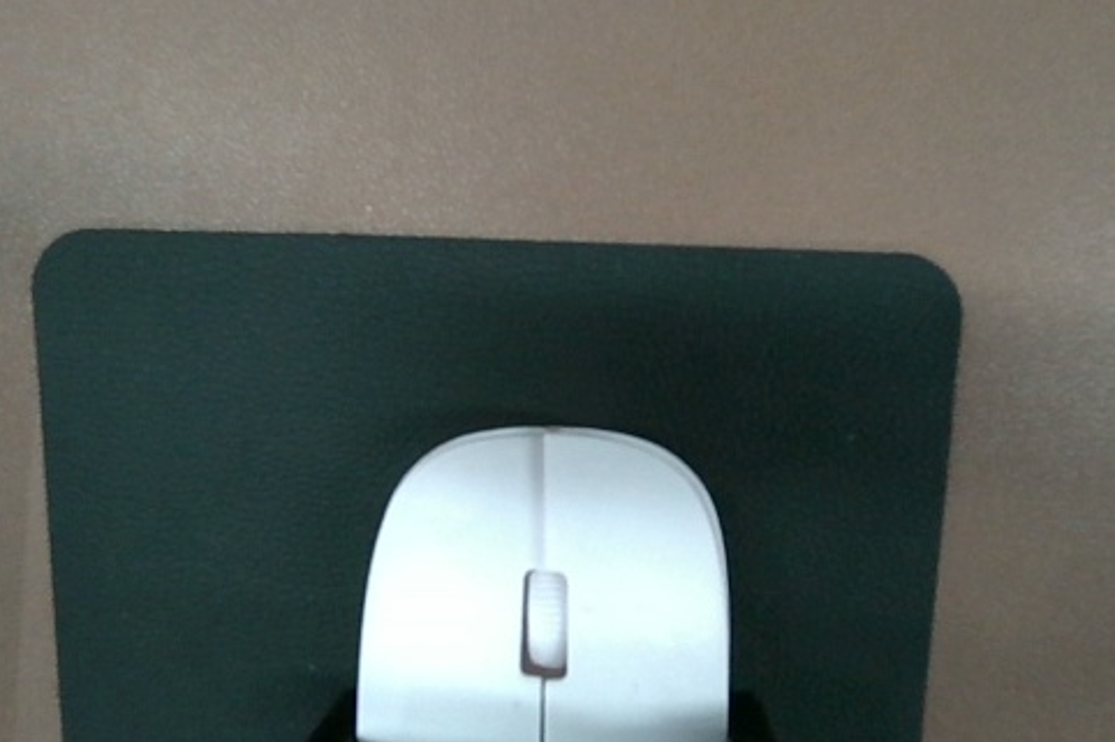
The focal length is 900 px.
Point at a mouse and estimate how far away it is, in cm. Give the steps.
Location: (542, 685)
Edges: (357, 700), (727, 700)
Size in pixels = 727 - 357 = 370 px
Real size ≈ 5.5 cm
Distance from the camera = focal length * real size / size in pixels = 900 * 5.5 / 370 = 13.4 cm
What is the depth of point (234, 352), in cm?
15.7
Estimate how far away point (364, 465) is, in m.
0.160
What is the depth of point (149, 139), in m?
0.152
